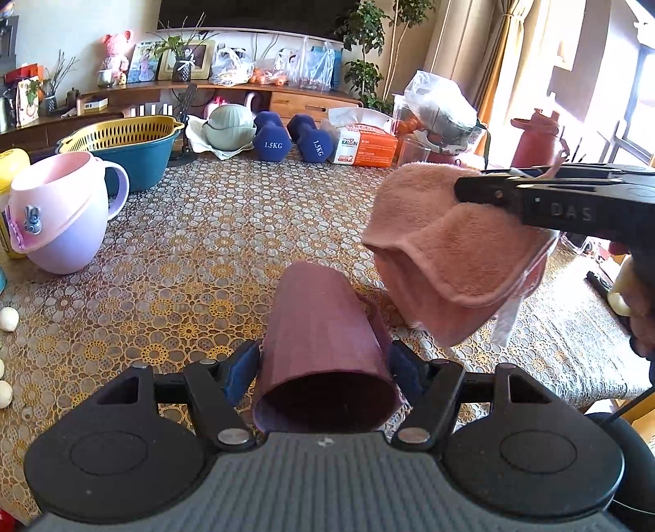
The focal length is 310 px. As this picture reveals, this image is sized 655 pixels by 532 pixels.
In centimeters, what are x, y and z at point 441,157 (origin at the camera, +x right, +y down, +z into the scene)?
(24.8, -24.3, 57.9)

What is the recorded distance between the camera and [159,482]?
4.2cm

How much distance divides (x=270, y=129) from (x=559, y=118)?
2.020 ft

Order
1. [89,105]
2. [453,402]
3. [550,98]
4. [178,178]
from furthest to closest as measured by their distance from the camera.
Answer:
[550,98] → [89,105] → [178,178] → [453,402]

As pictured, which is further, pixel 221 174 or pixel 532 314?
pixel 221 174

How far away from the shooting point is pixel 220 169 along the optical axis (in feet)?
1.426

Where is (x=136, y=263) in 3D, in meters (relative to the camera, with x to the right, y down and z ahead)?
(-0.173, -0.009, 0.247)

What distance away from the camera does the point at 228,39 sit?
1.375m

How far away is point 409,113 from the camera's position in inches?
22.77

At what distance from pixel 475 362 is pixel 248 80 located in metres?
1.712

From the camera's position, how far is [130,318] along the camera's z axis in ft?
0.661

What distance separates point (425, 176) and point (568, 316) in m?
0.317

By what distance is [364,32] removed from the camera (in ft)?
4.311

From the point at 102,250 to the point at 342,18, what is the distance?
1.861m

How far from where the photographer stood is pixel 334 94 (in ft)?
5.129

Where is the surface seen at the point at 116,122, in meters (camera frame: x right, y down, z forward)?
(-0.327, -0.239, 0.359)

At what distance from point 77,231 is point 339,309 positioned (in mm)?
213

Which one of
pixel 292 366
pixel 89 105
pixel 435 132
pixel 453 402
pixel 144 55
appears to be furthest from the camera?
pixel 144 55

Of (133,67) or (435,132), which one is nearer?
(435,132)

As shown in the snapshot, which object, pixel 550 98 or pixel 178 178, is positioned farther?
pixel 550 98

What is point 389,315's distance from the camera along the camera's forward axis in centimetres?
26.4

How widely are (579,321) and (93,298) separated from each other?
0.568 metres

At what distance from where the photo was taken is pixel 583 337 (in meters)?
0.292
